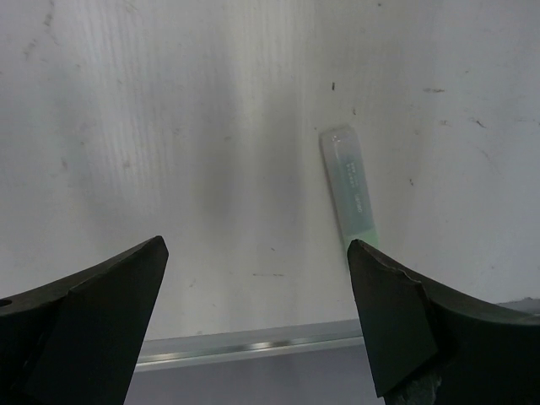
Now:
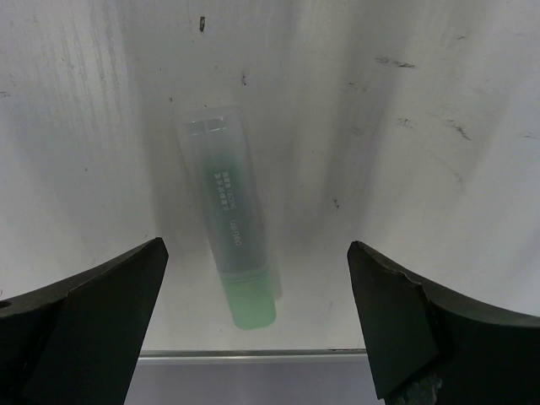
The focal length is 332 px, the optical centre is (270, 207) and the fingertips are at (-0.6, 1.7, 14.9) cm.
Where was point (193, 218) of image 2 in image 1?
[327, 201]
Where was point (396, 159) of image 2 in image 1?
[443, 147]
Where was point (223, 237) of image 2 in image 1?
[349, 208]
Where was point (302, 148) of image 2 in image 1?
[388, 147]
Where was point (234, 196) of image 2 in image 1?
[357, 178]
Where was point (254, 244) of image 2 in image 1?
[368, 212]
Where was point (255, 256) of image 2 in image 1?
[369, 220]
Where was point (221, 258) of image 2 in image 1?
[348, 224]
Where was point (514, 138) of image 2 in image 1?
[512, 123]
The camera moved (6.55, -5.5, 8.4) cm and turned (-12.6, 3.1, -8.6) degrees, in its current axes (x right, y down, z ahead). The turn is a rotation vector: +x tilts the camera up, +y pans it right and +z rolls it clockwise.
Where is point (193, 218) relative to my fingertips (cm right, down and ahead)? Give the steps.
In image 1: (327, 201)
Lens distortion: small
Corrected for the turn = (327, 201) rotated by (12.6, -3.1, 8.6) degrees = (316, 135)
Disparity in x = 316 - 193 = 123 px
Pixels from centre = 316 - 270 = 46 px
Depth = (focal length * move right - pixels from centre * move ahead) / disparity = (332 * 6.55 - 46 * 8.4) / 123 = (2174.6 - 386.4) / 123 = 1788.2 / 123 = 14.5 cm
Right of the camera = (x - centre x) * depth / focal length = (193 - 270) * 14.5 / 332 = -3.4 cm
Down from the camera = (y - centre y) * depth / focal length = (218 - 207) * 14.5 / 332 = 0.5 cm
From the fingertips = (right, down, depth) - fingertips = (-3.4, 0.5, 14.5) - (-0.6, 1.7, 14.9) = (-2.8, -1.2, -0.4) cm
Between the fingers? maybe
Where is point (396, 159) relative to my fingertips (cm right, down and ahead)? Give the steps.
In image 1: (443, 147)
Lens distortion: small
Corrected for the turn = (443, 147) rotated by (12.6, -3.1, 8.6) degrees = (443, 97)
Disparity in y = 97 - 159 = -62 px
Pixels from centre = 97 - 207 = -110 px
Depth = (focal length * move down - pixels from centre * move ahead) / disparity = (332 * (-5.5) - (-110) * 8.4) / (-62) = (-1826 - (-924)) / (-62) = -902 / (-62) = 14.5 cm
Right of the camera = (x - centre x) * depth / focal length = (396 - 270) * 14.5 / 332 = 5.5 cm
Down from the camera = (y - centre y) * depth / focal length = (159 - 207) * 14.5 / 332 = -2.1 cm
From the fingertips = (right, down, depth) - fingertips = (5.5, -2.1, 14.5) - (-0.6, 1.7, 14.9) = (6.1, -3.8, -0.4) cm
Between the fingers? no
